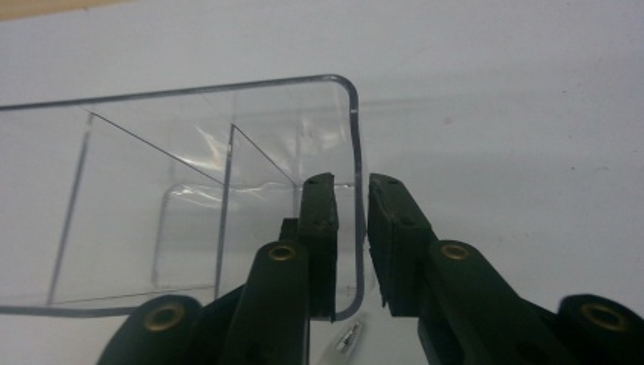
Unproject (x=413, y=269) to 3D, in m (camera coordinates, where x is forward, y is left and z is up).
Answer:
(0.076, -0.021, -0.020)

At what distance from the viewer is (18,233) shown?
21.5 centimetres

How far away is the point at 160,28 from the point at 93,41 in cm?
5.7

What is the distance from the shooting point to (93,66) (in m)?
0.242

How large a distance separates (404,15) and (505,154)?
0.339 feet

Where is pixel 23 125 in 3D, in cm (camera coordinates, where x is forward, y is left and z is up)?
(23.9, 21.7, 4.2)

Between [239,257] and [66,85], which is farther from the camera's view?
[66,85]

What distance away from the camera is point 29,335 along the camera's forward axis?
194 millimetres

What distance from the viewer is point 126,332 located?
5.4cm

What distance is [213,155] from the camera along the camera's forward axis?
0.201 metres

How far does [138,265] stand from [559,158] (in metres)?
0.236

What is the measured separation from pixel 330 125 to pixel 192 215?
0.097 m

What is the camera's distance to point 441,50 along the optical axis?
192 mm

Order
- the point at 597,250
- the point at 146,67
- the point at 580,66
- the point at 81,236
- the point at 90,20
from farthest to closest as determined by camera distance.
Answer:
the point at 90,20 → the point at 146,67 → the point at 81,236 → the point at 580,66 → the point at 597,250

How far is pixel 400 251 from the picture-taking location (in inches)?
2.97

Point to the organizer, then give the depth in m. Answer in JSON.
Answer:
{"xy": [189, 189], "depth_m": 0.198}

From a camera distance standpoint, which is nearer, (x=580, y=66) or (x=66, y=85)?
(x=580, y=66)

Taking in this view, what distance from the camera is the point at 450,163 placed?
17.4cm
